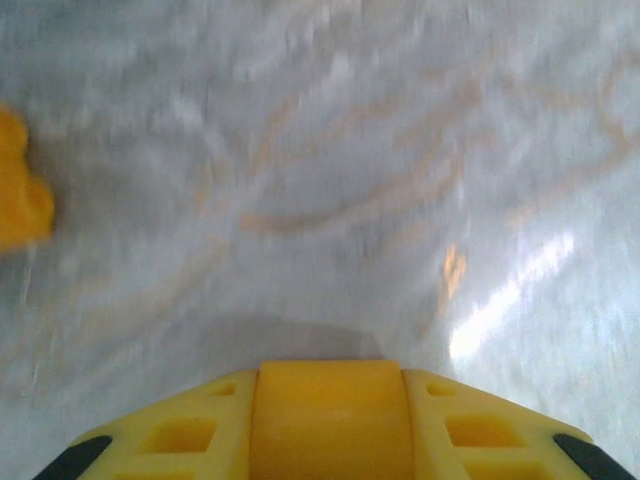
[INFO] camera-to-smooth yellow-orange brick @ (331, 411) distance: 8.0 centimeters
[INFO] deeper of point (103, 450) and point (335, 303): point (335, 303)
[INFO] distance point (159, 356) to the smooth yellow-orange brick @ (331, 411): 4.6 centimeters
